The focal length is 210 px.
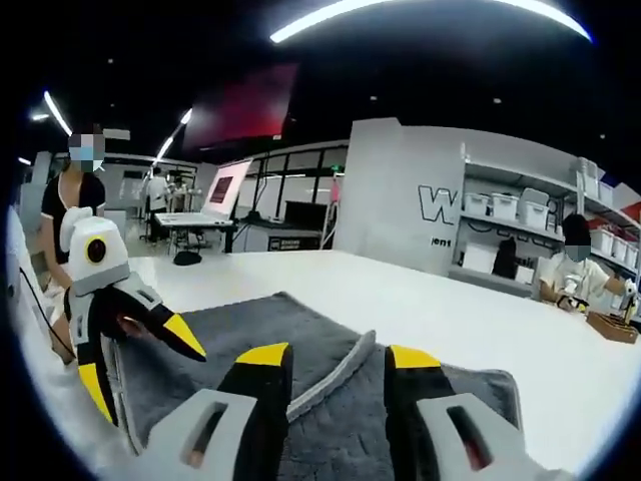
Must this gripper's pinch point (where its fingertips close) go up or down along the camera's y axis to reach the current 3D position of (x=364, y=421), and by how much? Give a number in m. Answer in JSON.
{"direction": "down", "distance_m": 0.109}

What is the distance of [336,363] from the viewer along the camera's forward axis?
0.811 feet

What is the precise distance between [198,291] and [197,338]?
156mm

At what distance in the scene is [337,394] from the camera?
0.188 meters

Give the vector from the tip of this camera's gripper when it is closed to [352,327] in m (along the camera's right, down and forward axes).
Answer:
(0.026, 0.088, 0.244)

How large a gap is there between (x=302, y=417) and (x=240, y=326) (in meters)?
0.171

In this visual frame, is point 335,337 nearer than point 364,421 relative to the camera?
No

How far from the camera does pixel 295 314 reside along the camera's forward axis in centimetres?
36.6

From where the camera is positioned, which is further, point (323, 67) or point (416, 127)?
point (416, 127)

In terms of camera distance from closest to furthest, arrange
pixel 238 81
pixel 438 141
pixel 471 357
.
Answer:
pixel 471 357, pixel 238 81, pixel 438 141

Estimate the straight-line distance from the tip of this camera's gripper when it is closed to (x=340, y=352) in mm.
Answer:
175

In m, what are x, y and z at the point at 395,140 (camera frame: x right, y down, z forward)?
(0.878, -1.512, 2.567)

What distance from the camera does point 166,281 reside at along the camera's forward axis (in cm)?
32.1

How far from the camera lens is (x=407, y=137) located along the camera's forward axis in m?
2.482

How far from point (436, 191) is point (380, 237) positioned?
3.044ft

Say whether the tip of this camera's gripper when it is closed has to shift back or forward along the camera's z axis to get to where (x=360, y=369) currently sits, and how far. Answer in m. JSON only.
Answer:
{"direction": "forward", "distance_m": 0.114}

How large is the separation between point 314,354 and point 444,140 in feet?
9.652

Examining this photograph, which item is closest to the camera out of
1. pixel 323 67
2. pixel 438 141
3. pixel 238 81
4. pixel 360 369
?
pixel 360 369

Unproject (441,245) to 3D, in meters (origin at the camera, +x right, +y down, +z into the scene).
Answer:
(1.285, -0.055, 2.255)

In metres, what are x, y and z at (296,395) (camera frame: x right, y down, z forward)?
(-0.035, 0.145, 0.173)

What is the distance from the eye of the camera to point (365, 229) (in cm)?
273.9

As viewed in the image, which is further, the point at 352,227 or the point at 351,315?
the point at 352,227

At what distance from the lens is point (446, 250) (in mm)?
2230

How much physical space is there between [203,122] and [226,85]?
0.206 metres

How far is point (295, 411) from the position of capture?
148 mm

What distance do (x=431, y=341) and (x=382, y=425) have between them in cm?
26.8

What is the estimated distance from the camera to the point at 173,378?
131 mm
